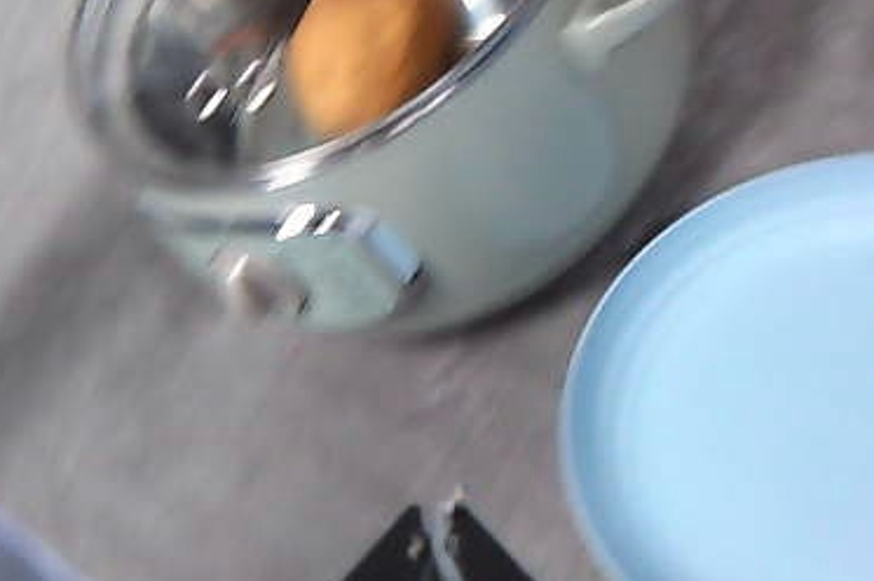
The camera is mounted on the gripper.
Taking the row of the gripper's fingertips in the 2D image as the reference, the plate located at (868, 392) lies above it.
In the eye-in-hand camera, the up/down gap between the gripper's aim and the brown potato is 30 millimeters up.
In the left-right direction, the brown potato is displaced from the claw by 23 millimeters to the left.
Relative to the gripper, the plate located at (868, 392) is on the right.
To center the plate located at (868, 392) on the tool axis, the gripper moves 153 millimeters to the right and 84 millimeters down.
